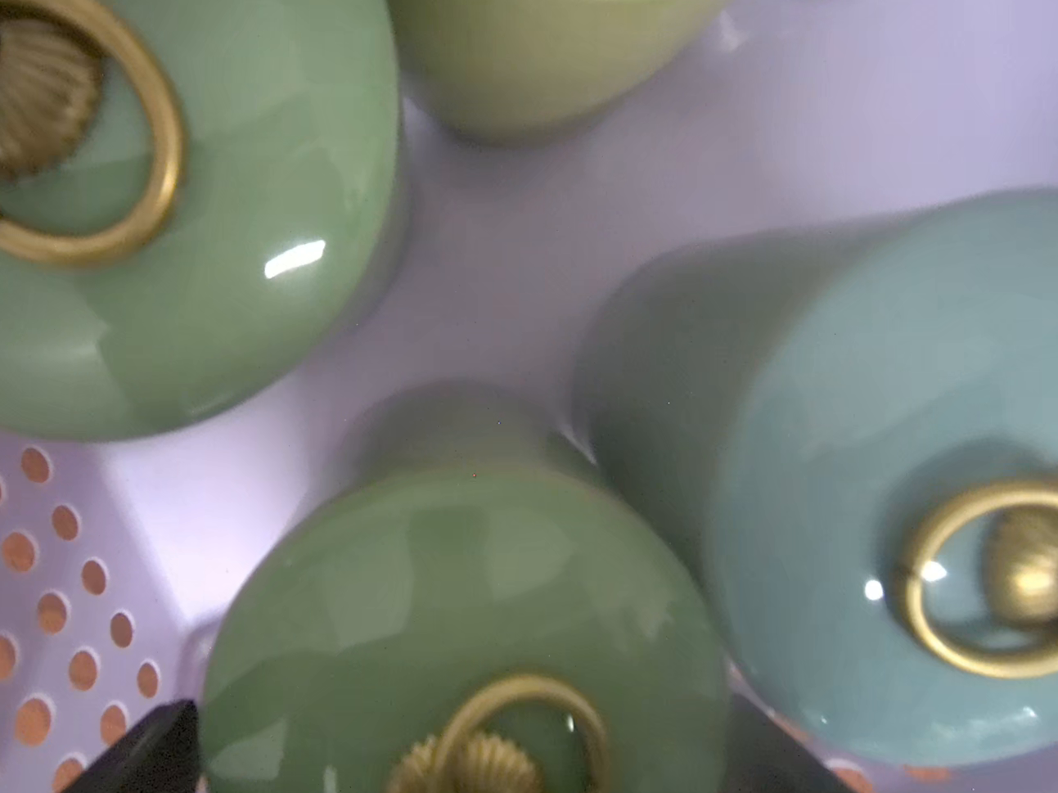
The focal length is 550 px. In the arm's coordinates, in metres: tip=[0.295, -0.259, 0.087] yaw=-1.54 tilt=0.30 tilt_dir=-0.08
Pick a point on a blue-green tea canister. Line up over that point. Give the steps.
Blue-green tea canister: at (54, 119)
Spot straight below the gripper: (456, 711)
Error right in the picture ≈ -0.042 m
Error up in the picture ≈ 0.083 m
Picture right, in the arm's axes = (cos(yaw), sin(yaw)) = (cos(-1.54), sin(-1.54)) = (0.031, -1.000)
Picture up, in the arm's axes = (-sin(yaw), cos(yaw)) = (1.000, 0.031)
Move = error right × picture right + error up × picture up = -0.042 × (0.031, -1.000) + 0.083 × (1.000, 0.031) = (0.082, 0.045) m
Target = tip + move = (0.295, -0.259) + (0.082, 0.045) = (0.377, -0.214) m
Distance to move = √(0.082² + 0.045²) = 0.094 m
Lined up to begin with (within 0.02 m)? 0.094 ≥ 0.02, so no
